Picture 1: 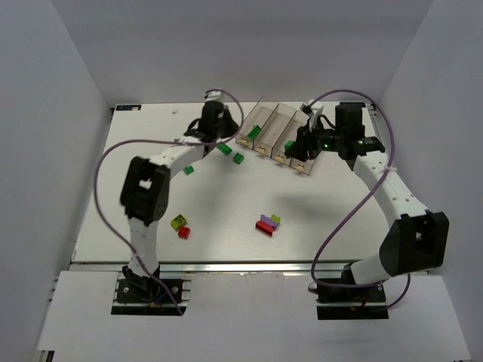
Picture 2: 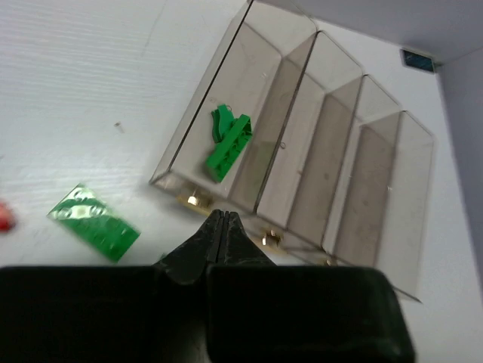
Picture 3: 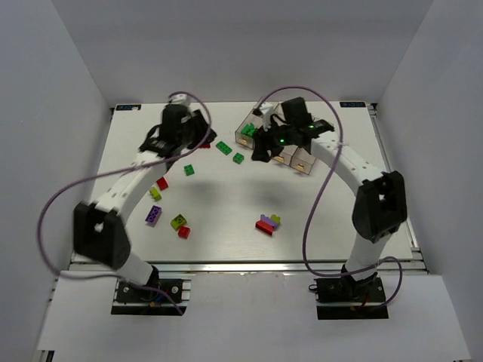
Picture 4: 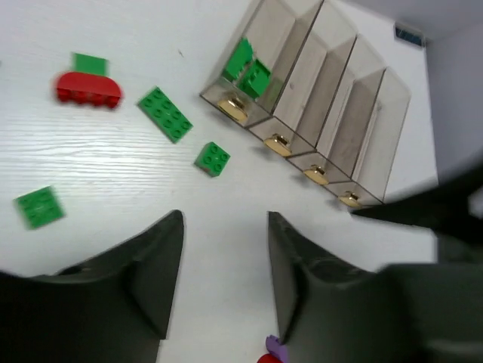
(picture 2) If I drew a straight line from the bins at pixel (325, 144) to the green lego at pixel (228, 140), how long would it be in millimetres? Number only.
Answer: 129
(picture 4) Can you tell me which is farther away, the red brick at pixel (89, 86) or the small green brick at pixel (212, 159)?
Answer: small green brick
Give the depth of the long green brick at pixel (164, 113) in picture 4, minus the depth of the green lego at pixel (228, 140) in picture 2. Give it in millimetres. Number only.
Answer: 68
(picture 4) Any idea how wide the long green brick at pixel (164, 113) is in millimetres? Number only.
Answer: 33
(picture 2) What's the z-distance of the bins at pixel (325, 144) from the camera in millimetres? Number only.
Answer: 347
